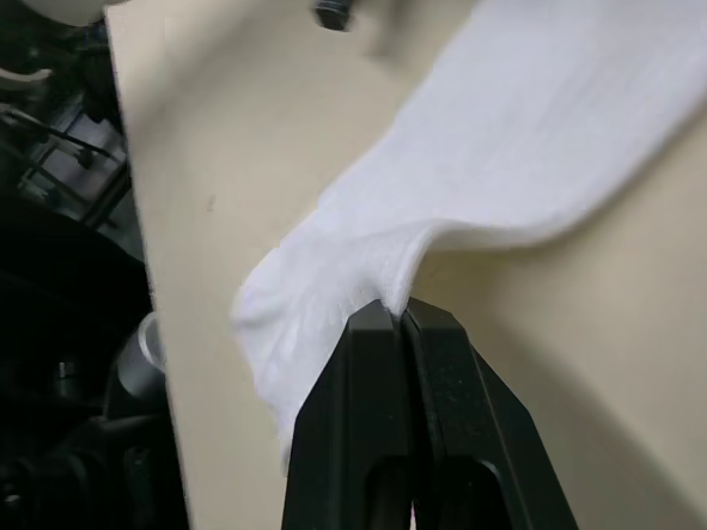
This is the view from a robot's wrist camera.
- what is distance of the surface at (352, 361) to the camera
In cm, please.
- Close to 6.9cm.
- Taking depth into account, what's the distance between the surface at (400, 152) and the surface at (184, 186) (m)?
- Around 0.124m.
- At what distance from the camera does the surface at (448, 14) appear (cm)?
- Approximately 16.6cm.
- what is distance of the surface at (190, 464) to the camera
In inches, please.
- 6.2in or so.
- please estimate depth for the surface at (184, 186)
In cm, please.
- Somewhere near 23.0cm.
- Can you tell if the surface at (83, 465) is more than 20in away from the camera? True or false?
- false
